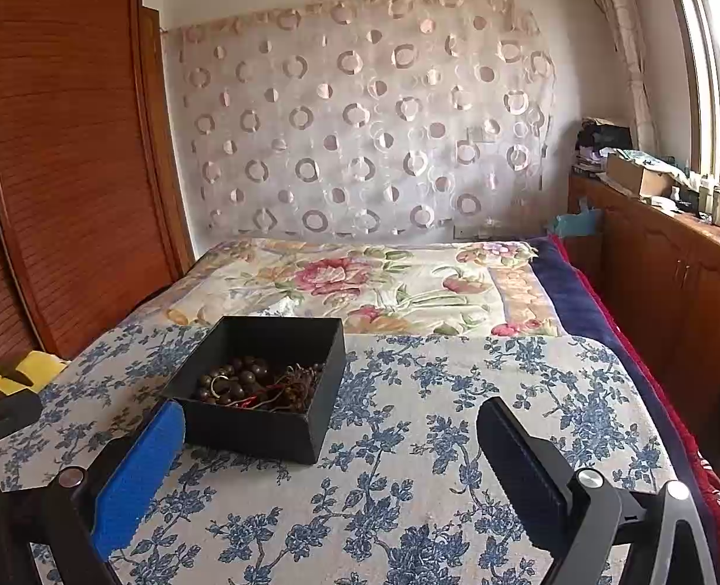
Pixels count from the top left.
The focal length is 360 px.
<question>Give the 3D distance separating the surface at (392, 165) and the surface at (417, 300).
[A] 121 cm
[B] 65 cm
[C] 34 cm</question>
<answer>[A]</answer>
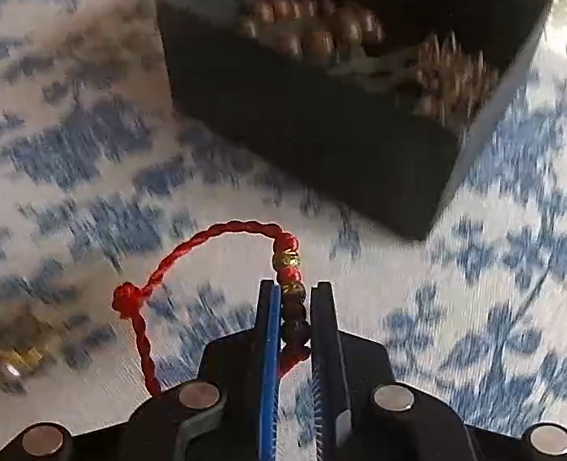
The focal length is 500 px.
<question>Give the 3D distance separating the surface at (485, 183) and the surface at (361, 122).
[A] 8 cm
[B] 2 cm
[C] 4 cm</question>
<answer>[A]</answer>
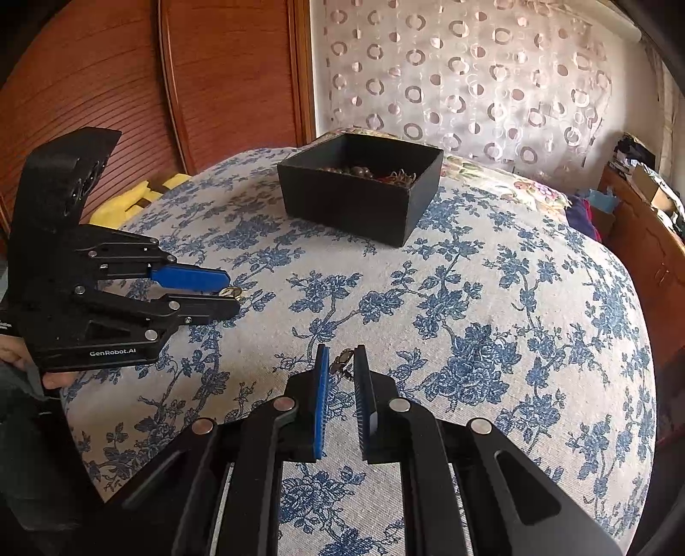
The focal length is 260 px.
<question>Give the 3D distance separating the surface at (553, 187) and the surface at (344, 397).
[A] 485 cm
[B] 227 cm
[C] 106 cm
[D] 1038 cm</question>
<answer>[B]</answer>
